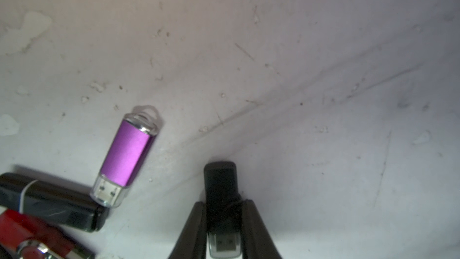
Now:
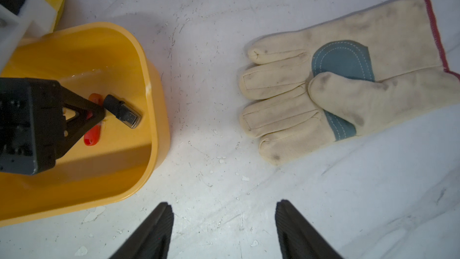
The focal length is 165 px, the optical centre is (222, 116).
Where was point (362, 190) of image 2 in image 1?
out of view
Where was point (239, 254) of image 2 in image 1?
[381, 158]
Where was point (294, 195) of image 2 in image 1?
out of view
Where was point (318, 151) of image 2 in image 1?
out of view
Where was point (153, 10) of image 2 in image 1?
out of view
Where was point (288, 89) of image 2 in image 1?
out of view
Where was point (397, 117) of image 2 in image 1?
out of view
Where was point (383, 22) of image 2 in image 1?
out of view
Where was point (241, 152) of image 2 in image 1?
out of view
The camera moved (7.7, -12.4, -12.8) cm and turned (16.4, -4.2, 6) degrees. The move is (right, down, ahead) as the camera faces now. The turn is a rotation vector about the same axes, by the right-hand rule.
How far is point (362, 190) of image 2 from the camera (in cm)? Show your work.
Same point in image 1: out of view, so can't triangulate
Depth by eye ≈ 19.9 cm
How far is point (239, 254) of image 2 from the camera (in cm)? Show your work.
Same point in image 1: (381, 158)
Lens distortion: small, but non-square pixels can throw off triangulation
Depth by eye ≈ 20.5 cm
